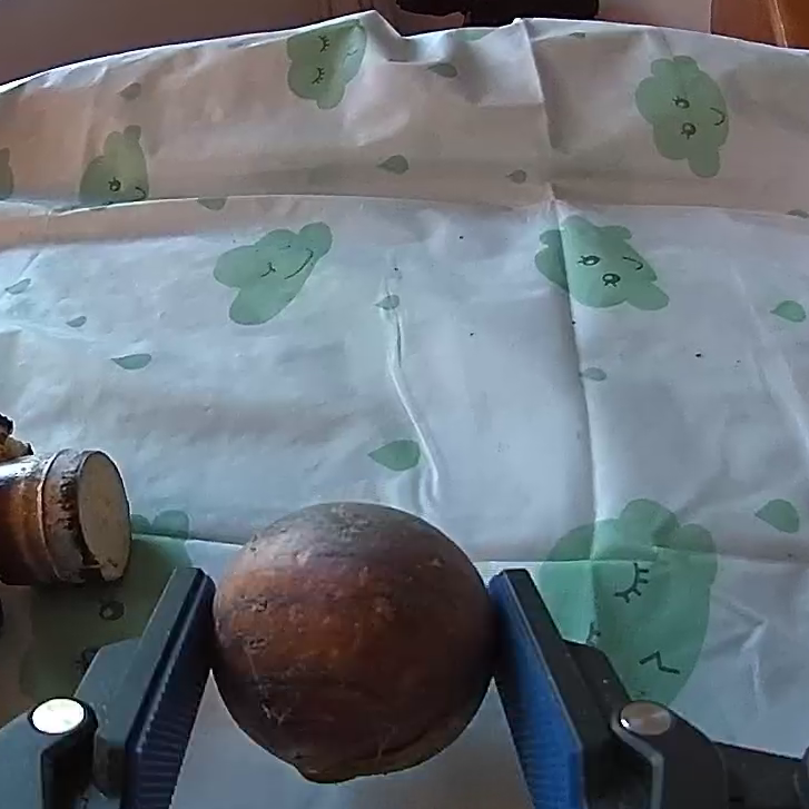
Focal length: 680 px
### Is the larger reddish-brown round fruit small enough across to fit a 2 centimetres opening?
No.

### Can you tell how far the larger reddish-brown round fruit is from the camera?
9.3 centimetres.

